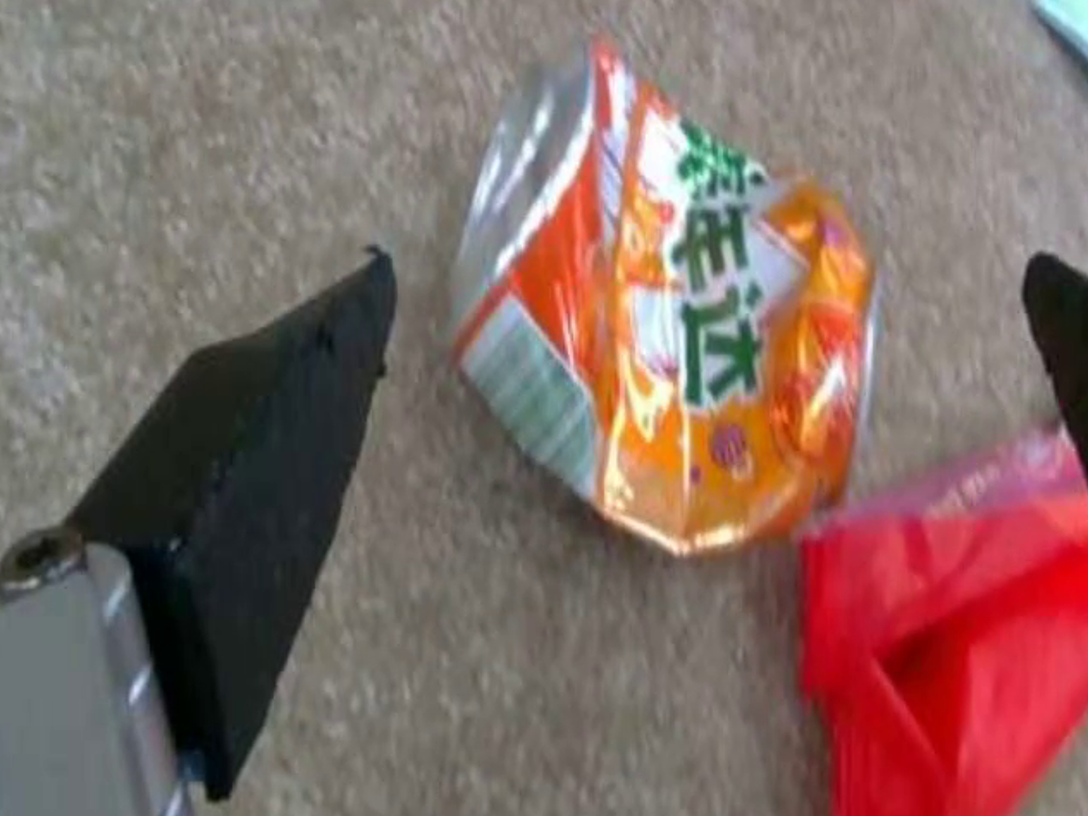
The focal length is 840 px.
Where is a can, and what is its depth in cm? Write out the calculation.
Pixel: (665, 352)
Endpoints: (557, 476), (760, 166)
Apparent size = √((760 - 557)² + (476 - 166)²) = 371 px
Actual size ≈ 9.2 cm
Depth = focal length × actual size / apparent size = 840 × 9.2 / 371 = 20.8 cm
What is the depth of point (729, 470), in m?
0.198
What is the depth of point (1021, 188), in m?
0.333
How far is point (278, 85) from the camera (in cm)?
22.6
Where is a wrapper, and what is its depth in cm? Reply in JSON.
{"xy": [954, 642], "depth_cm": 19.7}
